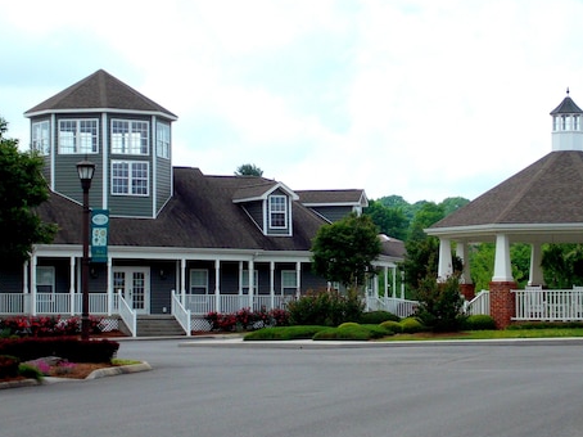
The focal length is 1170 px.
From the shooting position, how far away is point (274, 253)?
54.3 m

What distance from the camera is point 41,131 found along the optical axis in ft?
172

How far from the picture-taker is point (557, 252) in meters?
54.5

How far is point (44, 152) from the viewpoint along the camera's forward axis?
52.2 m

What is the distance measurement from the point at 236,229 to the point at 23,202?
3101 cm

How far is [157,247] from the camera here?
5039 centimetres

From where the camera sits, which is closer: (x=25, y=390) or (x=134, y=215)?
(x=25, y=390)

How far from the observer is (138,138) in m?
52.6

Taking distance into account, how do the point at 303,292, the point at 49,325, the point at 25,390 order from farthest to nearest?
the point at 303,292 > the point at 49,325 > the point at 25,390

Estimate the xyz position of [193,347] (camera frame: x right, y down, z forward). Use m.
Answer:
(-3.22, 4.23, 38.32)

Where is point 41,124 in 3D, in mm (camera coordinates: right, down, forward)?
(-11096, -4188, 52411)

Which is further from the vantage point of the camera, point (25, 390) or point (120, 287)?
point (120, 287)

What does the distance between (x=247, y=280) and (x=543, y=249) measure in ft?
49.4

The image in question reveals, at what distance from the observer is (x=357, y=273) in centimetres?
5186

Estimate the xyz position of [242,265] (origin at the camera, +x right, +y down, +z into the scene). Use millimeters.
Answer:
(-2274, 2158, 53798)

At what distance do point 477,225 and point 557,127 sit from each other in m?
7.89

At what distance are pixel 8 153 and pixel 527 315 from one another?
24.3 m

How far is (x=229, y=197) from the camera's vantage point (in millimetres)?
57630

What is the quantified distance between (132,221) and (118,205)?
1.00m

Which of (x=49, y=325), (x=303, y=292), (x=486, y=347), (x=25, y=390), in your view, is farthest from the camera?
(x=303, y=292)

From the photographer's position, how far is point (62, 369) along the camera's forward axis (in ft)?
80.7

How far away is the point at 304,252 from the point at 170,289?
6584mm

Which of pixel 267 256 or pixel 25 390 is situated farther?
pixel 267 256
